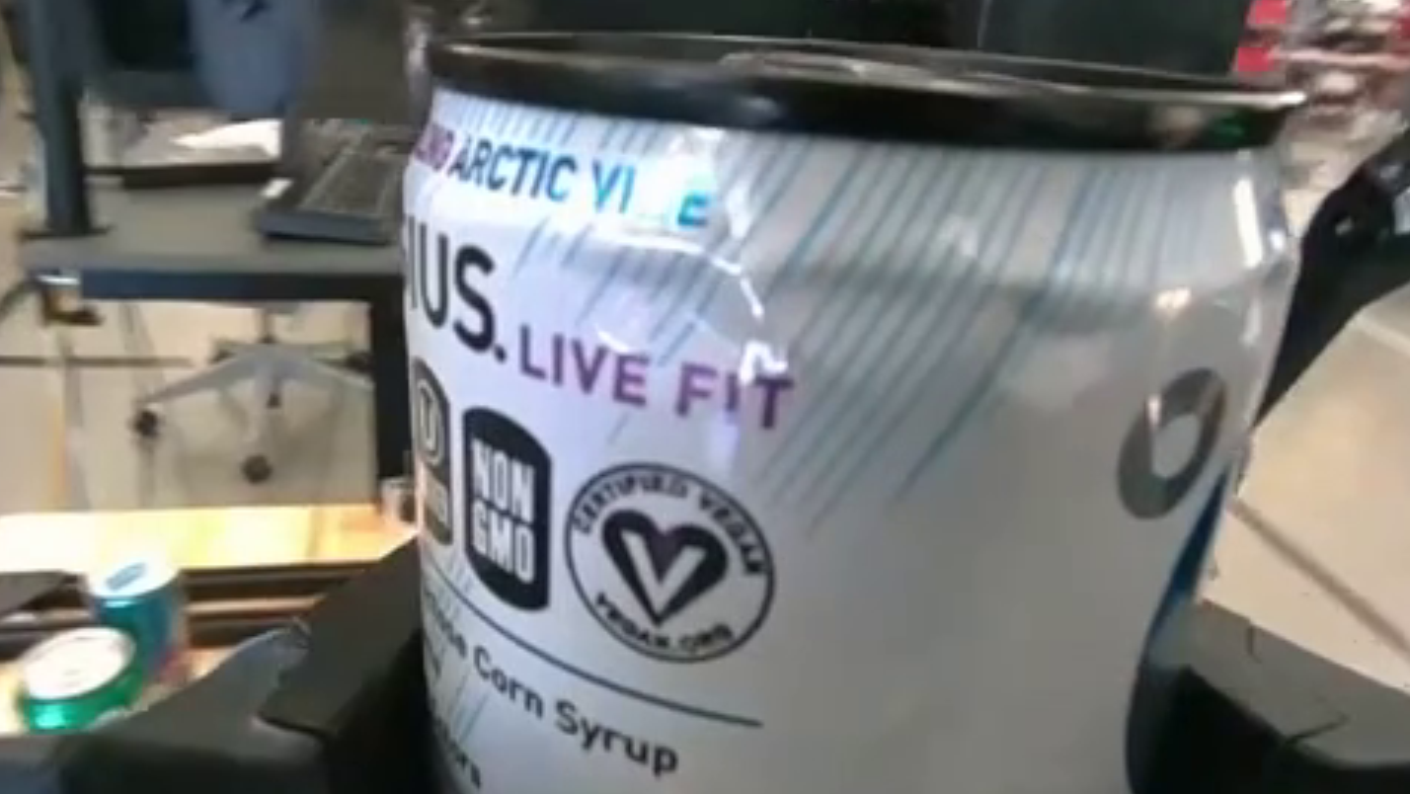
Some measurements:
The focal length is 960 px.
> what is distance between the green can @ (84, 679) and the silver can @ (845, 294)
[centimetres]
It comes to 59.2 centimetres.
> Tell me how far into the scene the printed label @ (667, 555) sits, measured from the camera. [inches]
It's roughly 2.1 inches from the lens.
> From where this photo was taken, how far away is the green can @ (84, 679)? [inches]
20.3 inches or so.
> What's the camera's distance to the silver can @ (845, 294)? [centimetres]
The depth is 4.7 centimetres.
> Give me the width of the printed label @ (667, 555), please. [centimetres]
Something like 1.2 centimetres.
